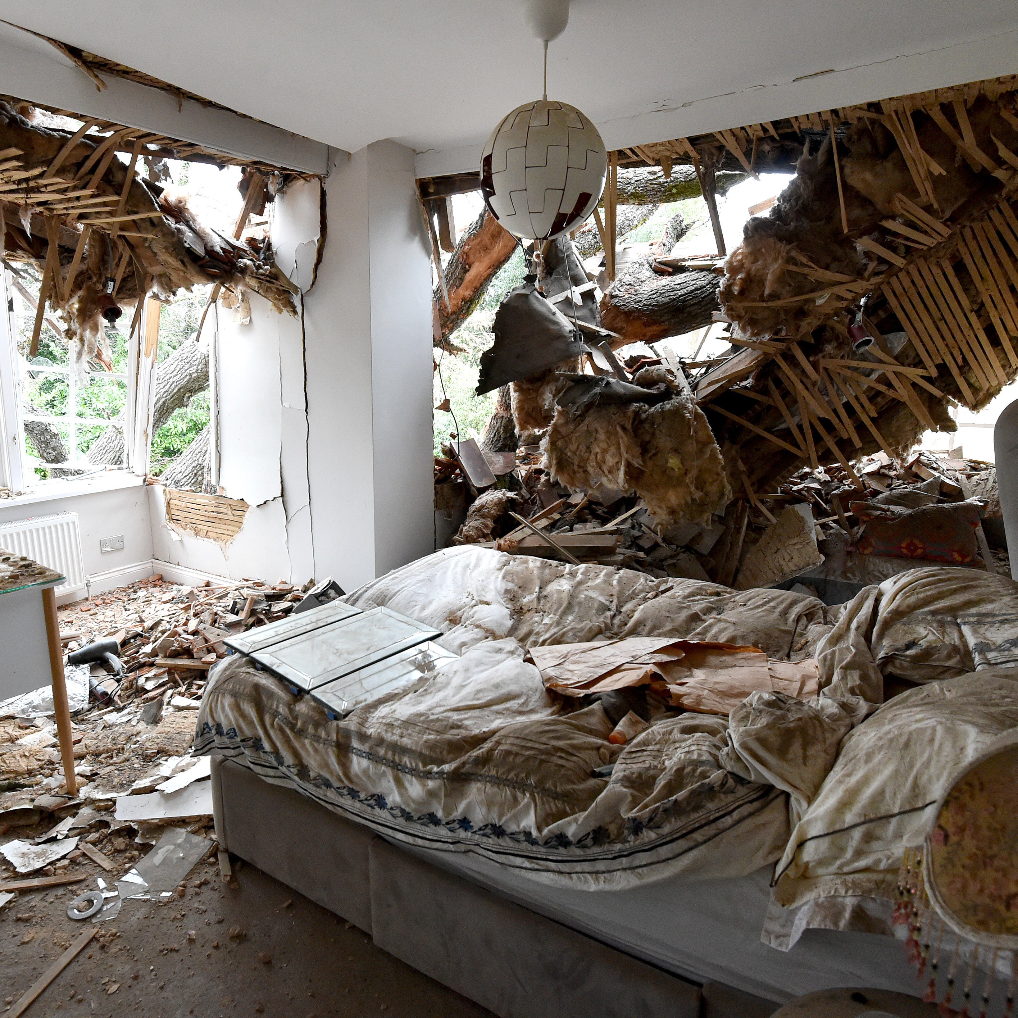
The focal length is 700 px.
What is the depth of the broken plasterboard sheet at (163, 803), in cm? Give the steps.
Endpoints: (115, 809), (212, 797)
Real size ≈ 37.0 cm
Size in pixels = √((212 − 115)² + (809 − 797)²) = 98 px
Depth = focal length × real size / size in pixels = 700 × 37.0 / 98 = 264.3 cm
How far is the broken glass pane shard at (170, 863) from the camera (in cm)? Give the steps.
Endpoints: (184, 829), (123, 899)
Real size ≈ 31.0 cm
Size in pixels = √((184 − 123)² + (899 − 829)²) = 93 px
Depth = focal length × real size / size in pixels = 700 × 31.0 / 93 = 233.3 cm
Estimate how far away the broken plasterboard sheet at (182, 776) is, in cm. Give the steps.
Endpoints: (161, 792), (210, 757)
Real size ≈ 23.8 cm
Size in pixels = √((210 − 161)² + (792 − 757)²) = 60 px
Depth = focal length × real size / size in pixels = 700 × 23.8 / 60 = 277.7 cm
